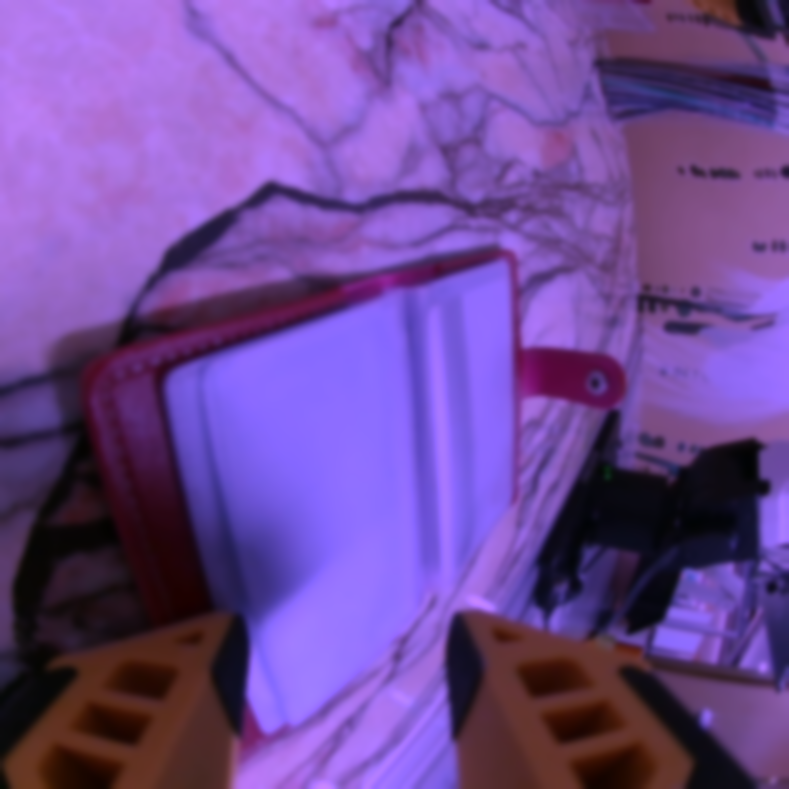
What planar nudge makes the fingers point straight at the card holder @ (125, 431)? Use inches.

left by 1.1, up by 1.7

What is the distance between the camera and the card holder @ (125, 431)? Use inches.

2.8

